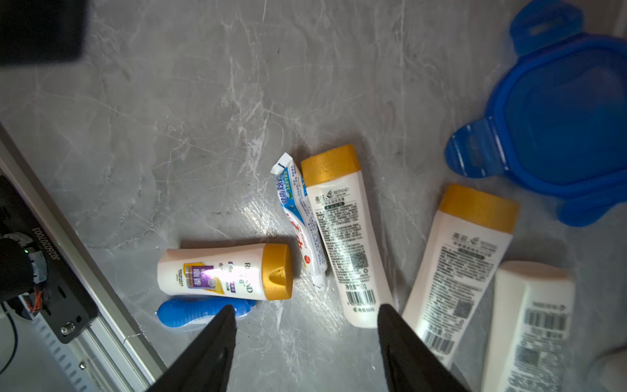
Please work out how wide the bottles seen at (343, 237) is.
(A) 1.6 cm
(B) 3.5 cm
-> B
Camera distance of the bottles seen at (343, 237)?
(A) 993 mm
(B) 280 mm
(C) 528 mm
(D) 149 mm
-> D
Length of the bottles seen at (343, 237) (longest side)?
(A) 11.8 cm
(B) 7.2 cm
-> A
